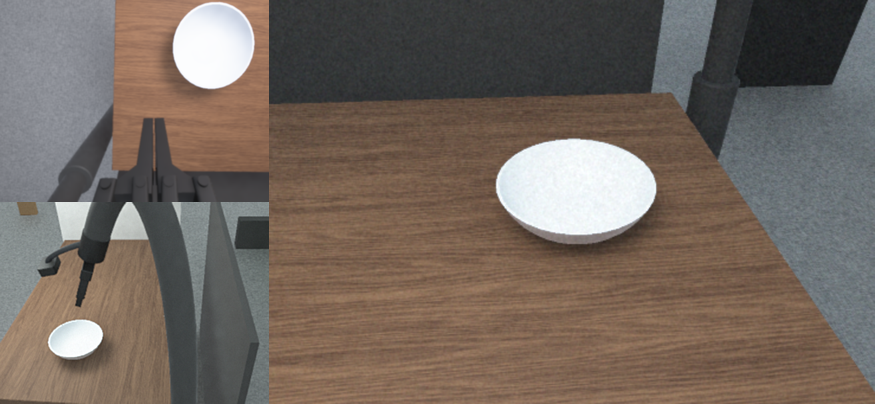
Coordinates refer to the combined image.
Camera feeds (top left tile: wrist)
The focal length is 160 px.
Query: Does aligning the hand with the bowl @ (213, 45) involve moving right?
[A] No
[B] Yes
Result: B
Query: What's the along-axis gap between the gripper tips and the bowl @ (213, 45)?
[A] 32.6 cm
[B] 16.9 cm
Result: A
